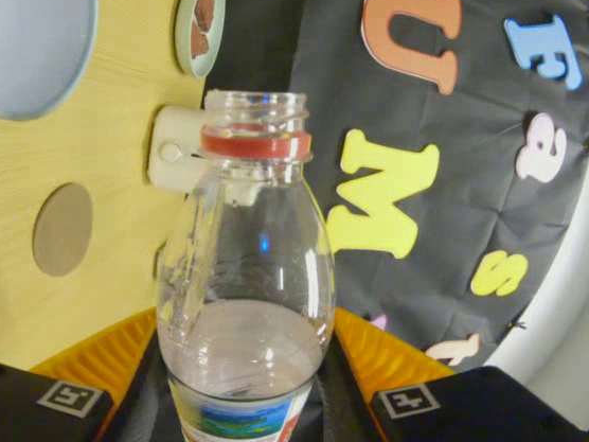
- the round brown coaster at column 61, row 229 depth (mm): 298
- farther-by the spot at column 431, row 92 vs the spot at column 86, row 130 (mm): 503
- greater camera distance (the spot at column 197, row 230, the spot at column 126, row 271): spot at column 126, row 271
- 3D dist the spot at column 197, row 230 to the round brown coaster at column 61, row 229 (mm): 290
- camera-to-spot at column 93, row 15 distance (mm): 100
